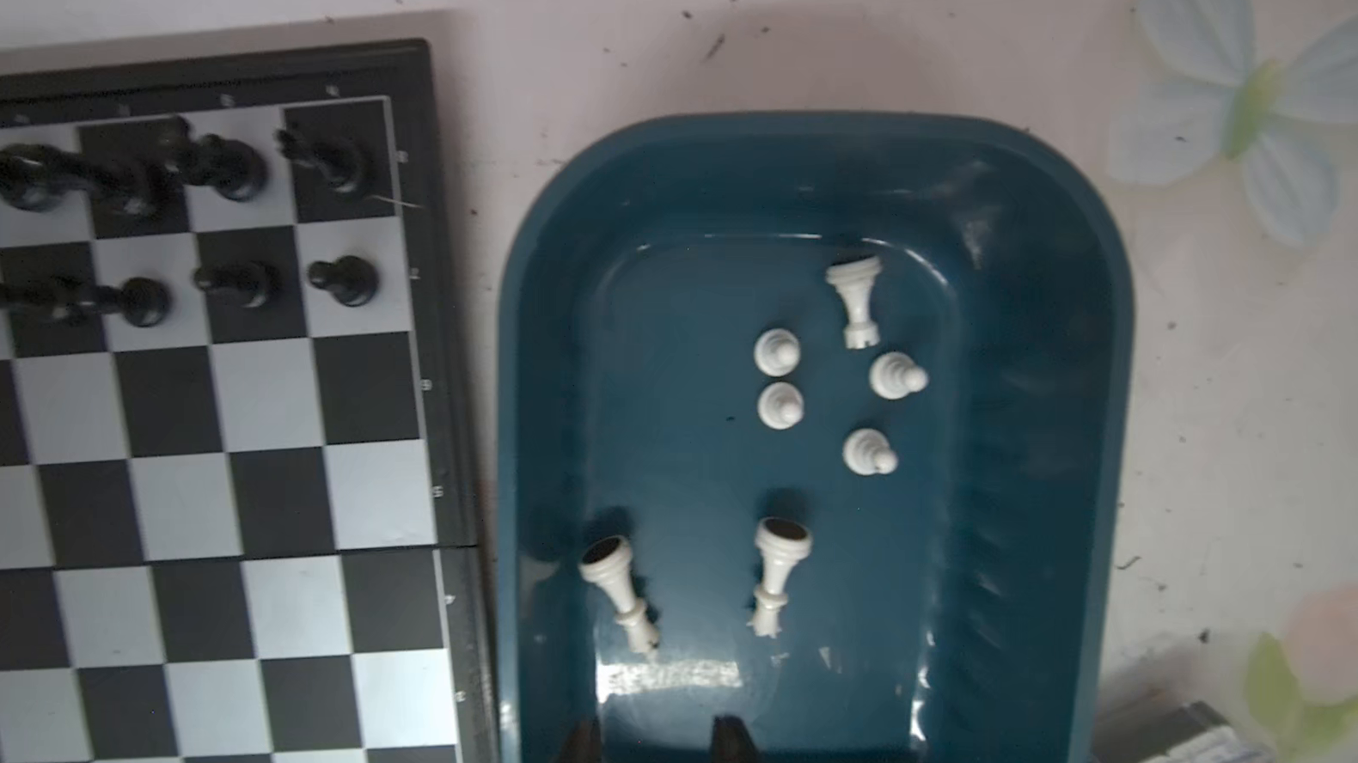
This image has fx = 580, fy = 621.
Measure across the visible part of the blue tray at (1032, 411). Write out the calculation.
True size ≈ 16.5 cm
Opposite edges: (497, 507), (1116, 512)
Size in the image = sqrt((1116 - 497)^2 + (512 - 507)^2) = 619 px
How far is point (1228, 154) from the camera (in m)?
0.203
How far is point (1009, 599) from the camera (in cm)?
18.7
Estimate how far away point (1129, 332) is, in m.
0.147
